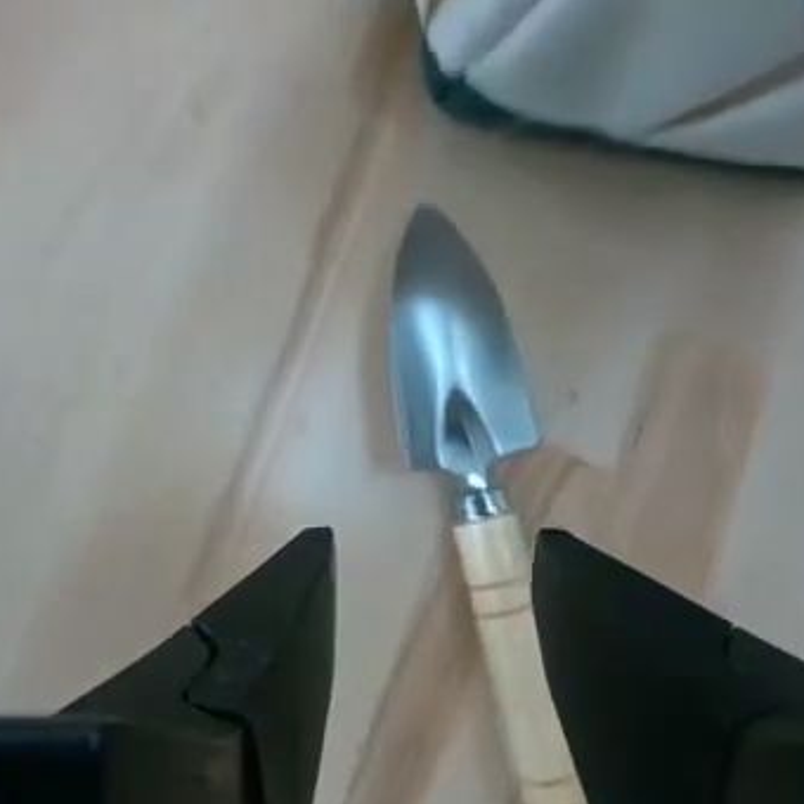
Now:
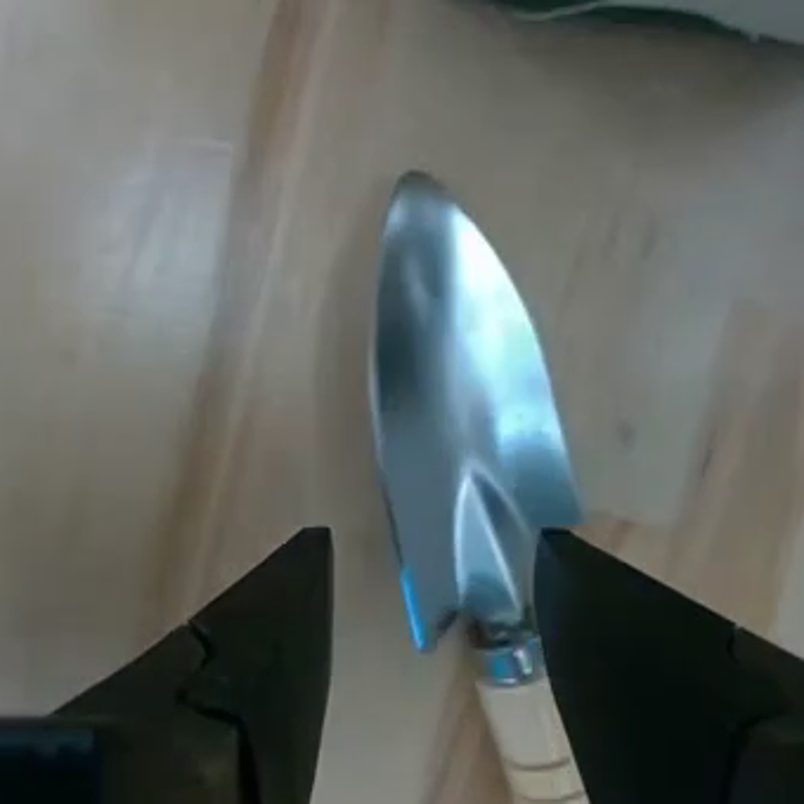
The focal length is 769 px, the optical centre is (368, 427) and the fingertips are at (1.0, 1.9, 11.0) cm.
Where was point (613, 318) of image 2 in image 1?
[568, 324]
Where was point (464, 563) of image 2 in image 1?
[447, 441]
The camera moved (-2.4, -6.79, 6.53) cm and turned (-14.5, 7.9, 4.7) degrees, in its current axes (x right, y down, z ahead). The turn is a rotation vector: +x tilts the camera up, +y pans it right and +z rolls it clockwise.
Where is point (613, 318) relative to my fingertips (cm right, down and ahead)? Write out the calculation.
In image 1: (568, 324)
Lens distortion: small
Without the rotation = (568, 324) rotated by (14.5, -7.9, -4.7) degrees = (450, 107)
Parallax in y = 107 − 318 = -211 px
Pixels from centre = 107 − 427 = -320 px
Depth = (focal length × move down − pixels from centre × move ahead) / parallax = (769 × (-6.79) − (-320) × 6.53) / (-211) = (-5221.51 − (-2089.6)) / (-211) = -3131.91 / (-211) = 14.8 cm
Right of the camera = (x − centre x) × depth / focal length = (613 − 368) × 14.8 / 769 = 4.7 cm
Down from the camera = (y − centre y) × depth / focal length = (318 − 427) × 14.8 / 769 = -2.1 cm
From the fingertips = (right, down, depth) − fingertips = (4.7, -2.1, 14.8) − (1.0, 1.9, 11.0) = (3.7, -4.0, 3.8) cm
Would closing now pinch that exact spot? no
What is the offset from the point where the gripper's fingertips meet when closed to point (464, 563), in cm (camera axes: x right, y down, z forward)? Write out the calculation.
In image 1: (447, 441)
Lens distortion: small
Without the rotation = (447, 441) rotated by (14.5, -7.9, -4.7) degrees = (334, 241)
Parallax in y = 241 − 563 = -322 px
Pixels from centre = 241 − 427 = -186 px
Depth = (focal length × move down − pixels from centre × move ahead) / parallax = (769 × (-6.79) − (-186) × 6.53) / (-322) = (-5221.51 − (-1214.58)) / (-322) = -4006.93 / (-322) = 12.4 cm
Right of the camera = (x − centre x) × depth / focal length = (464 − 368) × 12.4 / 769 = 1.5 cm
Down from the camera = (y − centre y) × depth / focal length = (563 − 427) × 12.4 / 769 = 2.2 cm
From the fingertips = (right, down, depth) − fingertips = (1.5, 2.2, 12.4) − (1.0, 1.9, 11.0) = (0.5, 0.3, 1.4) cm
Would closing now pinch that exact spot? maybe
